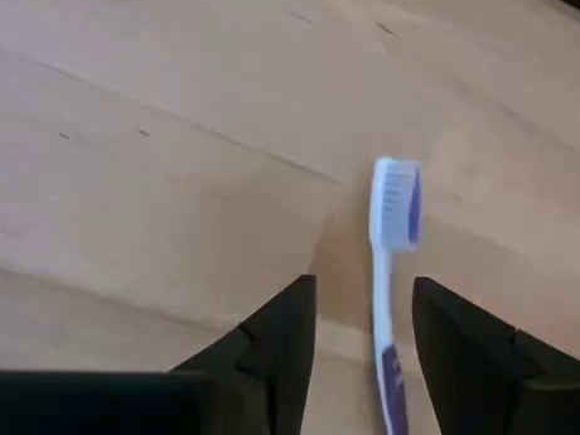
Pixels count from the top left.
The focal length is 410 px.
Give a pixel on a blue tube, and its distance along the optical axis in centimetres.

No blue tube in view, so I can't say.

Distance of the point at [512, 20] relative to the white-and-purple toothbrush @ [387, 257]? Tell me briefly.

Straight line: 10.2 centimetres.

